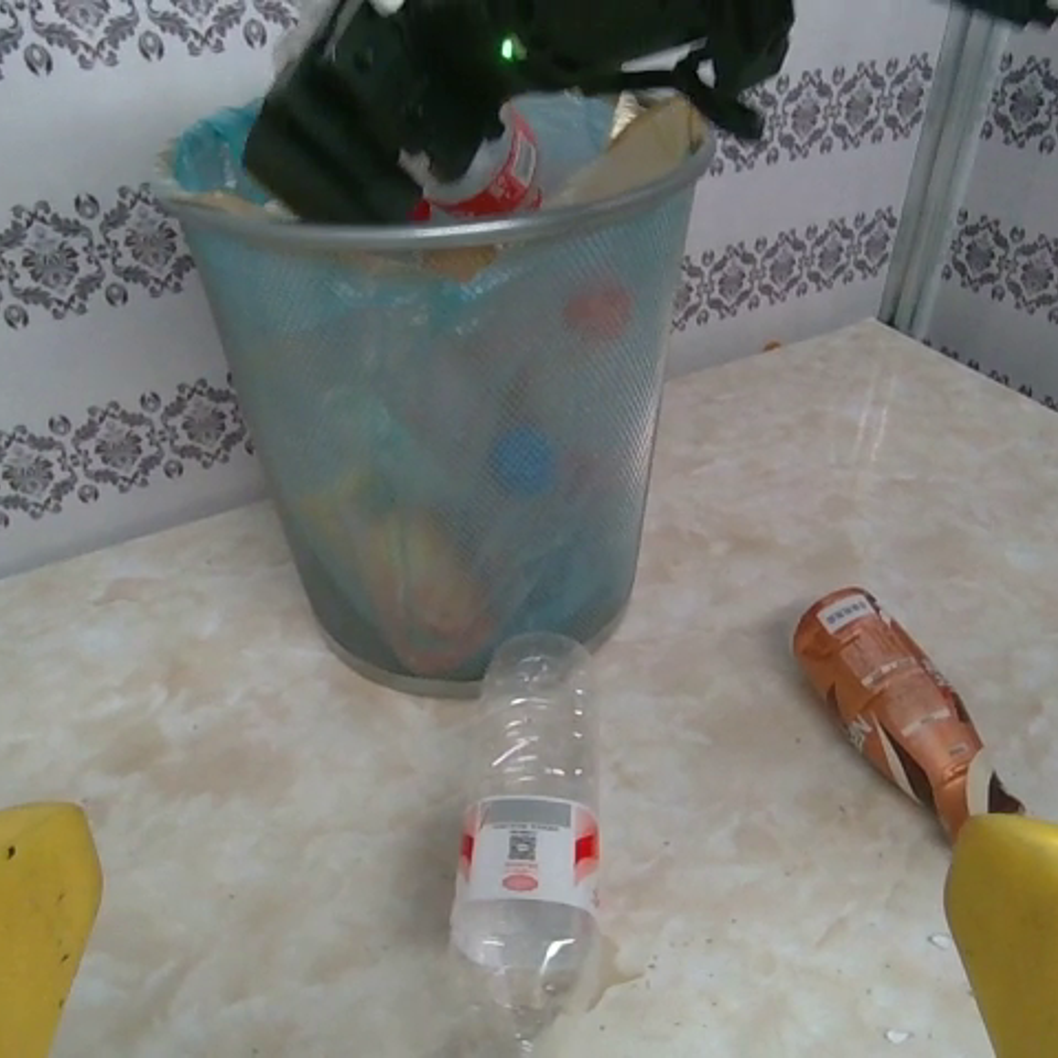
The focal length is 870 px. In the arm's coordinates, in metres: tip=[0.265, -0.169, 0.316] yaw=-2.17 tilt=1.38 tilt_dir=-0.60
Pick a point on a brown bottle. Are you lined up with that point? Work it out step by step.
Brown bottle: pixel (898, 710)
Where the gripper would land if lowered vertically: below the picture
Error right in the picture: about 0.185 m
Error up in the picture: about 0.235 m
Picture right, in the arm's axes = (cos(yaw), sin(yaw)) = (cos(-2.17), sin(-2.17)) = (-0.564, -0.826)
Picture up, in the arm's axes = (-sin(yaw), cos(yaw)) = (0.826, -0.564)
Move = error right * picture right + error up * picture up = 0.185 * (-0.564, -0.826) + 0.235 * (0.826, -0.564) = (0.090, -0.285) m
New position = tip + move = (0.265, -0.169) + (0.090, -0.285) = (0.355, -0.454) m
Distance to move = sqrt(0.090^2 + (-0.285)^2) = 0.299 m
Lined up (within 0.02 m)? 0.299 >= 0.02, so no
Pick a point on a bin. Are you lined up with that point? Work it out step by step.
Bin: pixel (441, 441)
Where the gripper would land if lowered vertically: below the picture
Error right in the picture: about -0.034 m
Error up in the picture: about 0.264 m
Picture right, in the arm's axes = (cos(yaw), sin(yaw)) = (cos(-2.17), sin(-2.17)) = (-0.564, -0.826)
Picture up, in the arm's axes = (-sin(yaw), cos(yaw)) = (0.826, -0.564)
Move = error right * picture right + error up * picture up = -0.034 * (-0.564, -0.826) + 0.264 * (0.826, -0.564) = (0.237, -0.121) m
New position = tip + move = (0.265, -0.169) + (0.237, -0.121) = (0.502, -0.290) m
Distance to move = sqrt(0.237^2 + (-0.121)^2) = 0.266 m
Lined up (within 0.02 m)? 0.266 >= 0.02, so no
